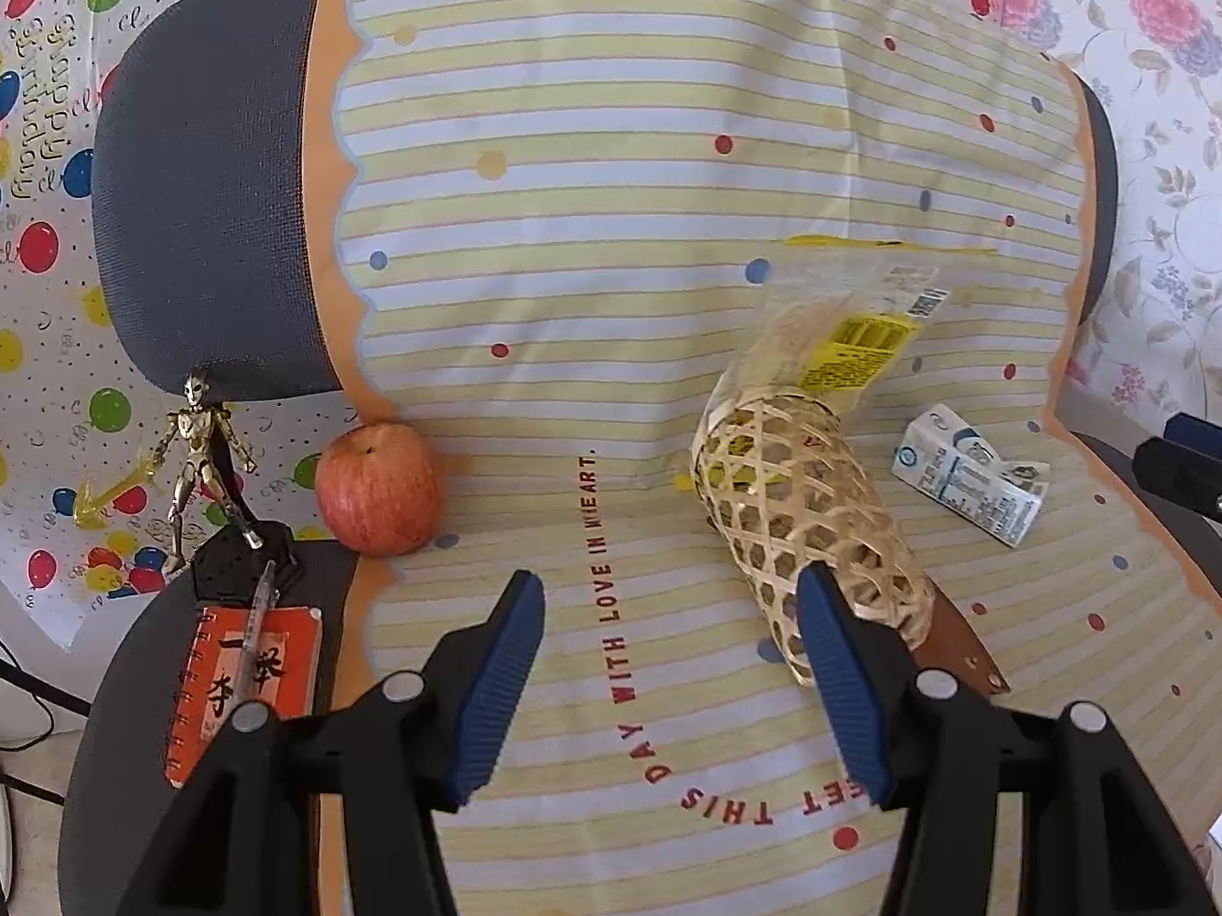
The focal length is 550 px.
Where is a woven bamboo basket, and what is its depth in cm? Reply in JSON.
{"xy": [786, 491], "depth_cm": 22.9}
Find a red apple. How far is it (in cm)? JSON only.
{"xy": [376, 479], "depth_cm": 25.4}
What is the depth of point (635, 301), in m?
0.27
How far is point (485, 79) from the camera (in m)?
0.21
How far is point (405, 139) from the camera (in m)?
0.21
